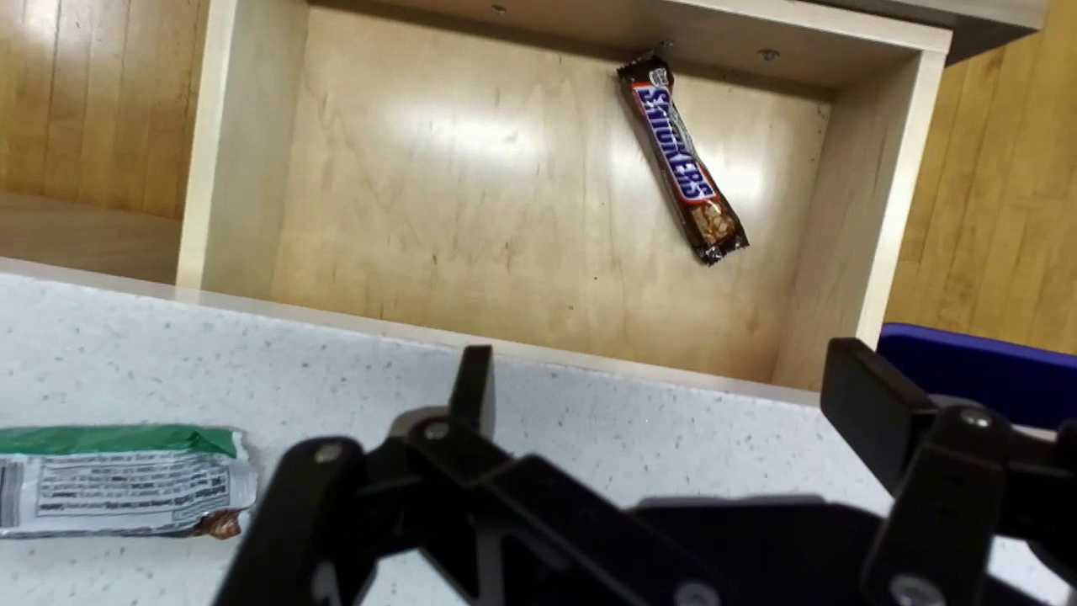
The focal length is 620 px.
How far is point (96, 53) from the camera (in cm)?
103.6
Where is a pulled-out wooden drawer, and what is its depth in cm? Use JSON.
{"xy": [471, 227], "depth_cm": 40.8}
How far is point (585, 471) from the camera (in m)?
0.266
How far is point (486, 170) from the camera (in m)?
0.405
